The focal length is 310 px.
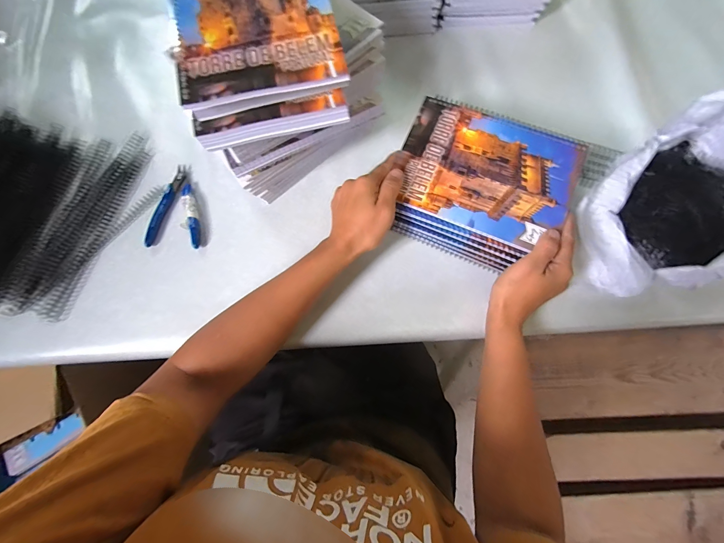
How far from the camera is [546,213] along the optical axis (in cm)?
33.4

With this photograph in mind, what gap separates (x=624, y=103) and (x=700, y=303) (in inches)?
11.41

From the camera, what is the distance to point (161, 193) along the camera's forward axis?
41.8 centimetres

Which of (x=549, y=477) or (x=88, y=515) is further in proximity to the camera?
(x=549, y=477)

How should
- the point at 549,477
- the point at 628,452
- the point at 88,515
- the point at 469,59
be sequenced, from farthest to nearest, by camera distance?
the point at 628,452 > the point at 469,59 > the point at 549,477 > the point at 88,515

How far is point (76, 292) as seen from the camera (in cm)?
38.7

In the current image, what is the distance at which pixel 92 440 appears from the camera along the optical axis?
0.701ft

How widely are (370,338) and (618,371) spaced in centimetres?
98.1

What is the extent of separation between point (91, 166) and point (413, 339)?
1.637ft

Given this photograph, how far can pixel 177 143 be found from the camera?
0.442 m

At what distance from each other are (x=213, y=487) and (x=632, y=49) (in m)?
0.754

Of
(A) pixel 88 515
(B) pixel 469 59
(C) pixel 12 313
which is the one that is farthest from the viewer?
(B) pixel 469 59

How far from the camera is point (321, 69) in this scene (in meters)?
0.267

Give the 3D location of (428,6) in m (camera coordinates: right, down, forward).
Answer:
(0.097, -0.384, 0.442)

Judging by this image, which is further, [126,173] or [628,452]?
[628,452]

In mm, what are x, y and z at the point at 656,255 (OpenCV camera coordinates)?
(365, -19, 379)

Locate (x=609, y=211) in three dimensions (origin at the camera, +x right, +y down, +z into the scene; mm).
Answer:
(294, -71, 364)

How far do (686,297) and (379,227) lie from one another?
0.378 metres

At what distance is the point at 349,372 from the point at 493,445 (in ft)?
0.694

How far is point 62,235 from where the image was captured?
15.60 inches

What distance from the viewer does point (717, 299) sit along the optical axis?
1.212ft

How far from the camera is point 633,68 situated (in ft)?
1.475

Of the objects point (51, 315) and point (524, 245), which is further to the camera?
point (51, 315)
